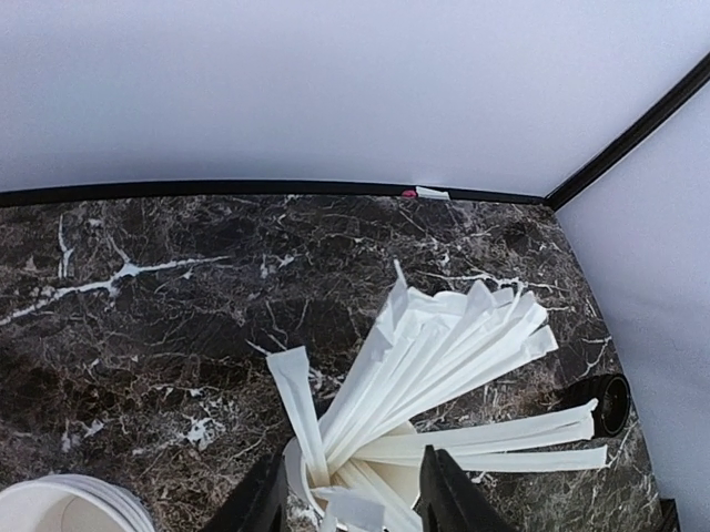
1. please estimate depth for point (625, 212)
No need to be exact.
63 centimeters
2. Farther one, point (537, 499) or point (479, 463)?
Point (537, 499)
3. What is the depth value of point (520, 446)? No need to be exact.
19 centimeters
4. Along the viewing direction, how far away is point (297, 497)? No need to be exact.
28 centimeters
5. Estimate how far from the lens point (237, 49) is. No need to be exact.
28 centimeters
